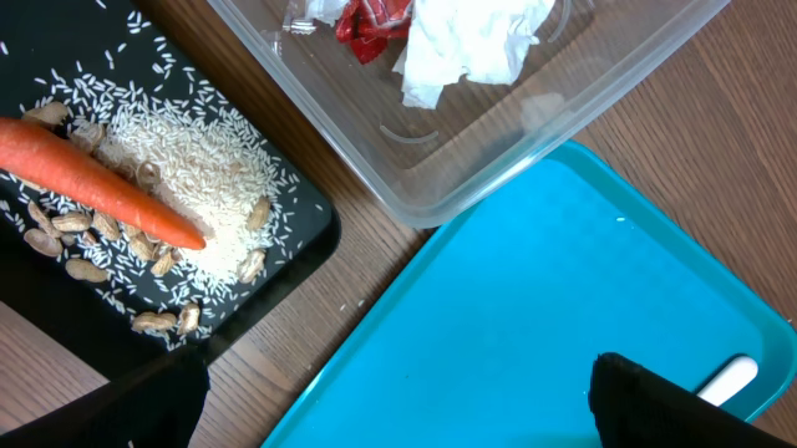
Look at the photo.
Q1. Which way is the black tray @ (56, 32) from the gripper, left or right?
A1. left

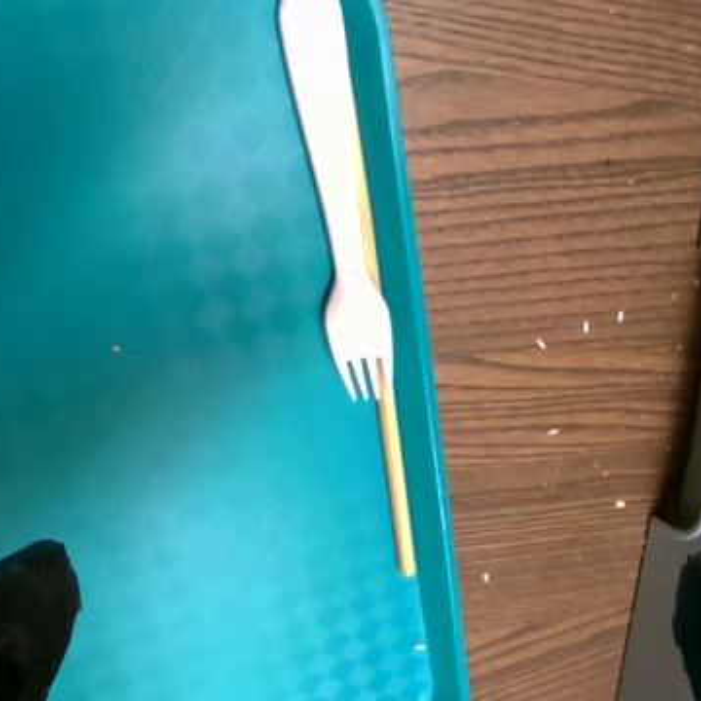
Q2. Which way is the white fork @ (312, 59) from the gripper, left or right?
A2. left

